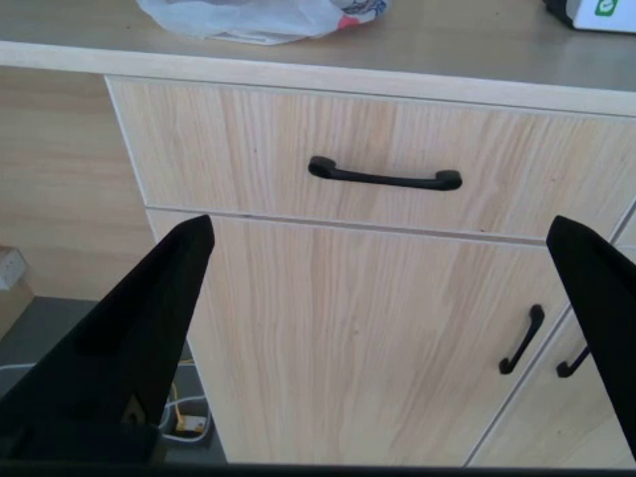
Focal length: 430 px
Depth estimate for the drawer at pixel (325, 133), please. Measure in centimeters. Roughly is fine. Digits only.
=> 35
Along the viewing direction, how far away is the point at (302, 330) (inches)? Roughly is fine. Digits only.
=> 22
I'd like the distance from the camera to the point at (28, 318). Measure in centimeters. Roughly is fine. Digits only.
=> 134
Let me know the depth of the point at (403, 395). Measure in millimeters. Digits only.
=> 623
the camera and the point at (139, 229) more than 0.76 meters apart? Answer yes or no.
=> Yes
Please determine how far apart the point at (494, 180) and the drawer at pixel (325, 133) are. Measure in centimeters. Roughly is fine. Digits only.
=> 15
